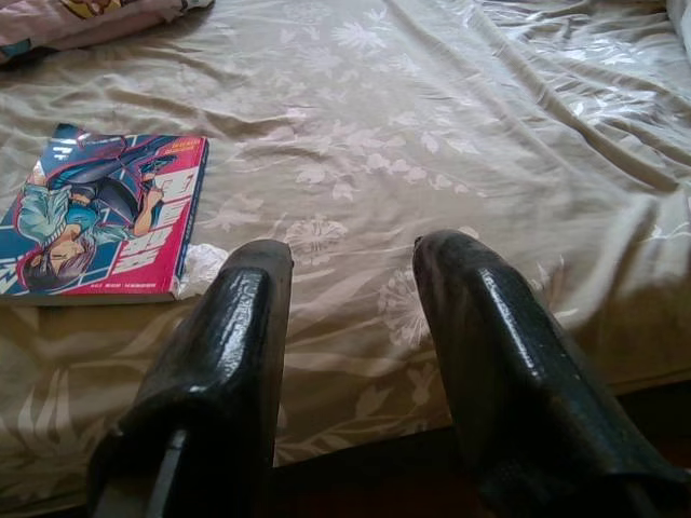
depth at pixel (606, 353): 42.3 cm
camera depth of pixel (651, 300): 41.1 cm
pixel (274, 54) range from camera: 61.9 cm
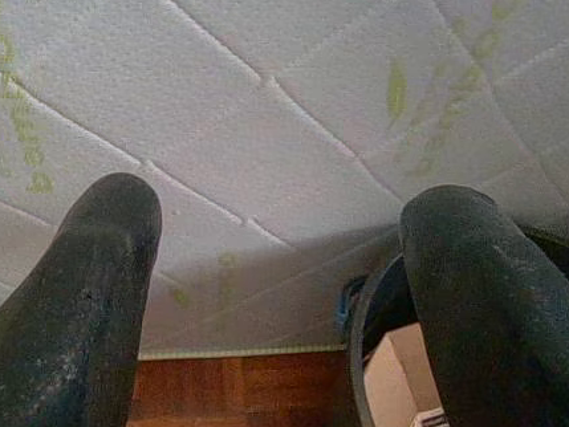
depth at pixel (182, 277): 53.0 cm
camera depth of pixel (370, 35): 31.9 cm
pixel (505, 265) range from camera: 7.6 cm
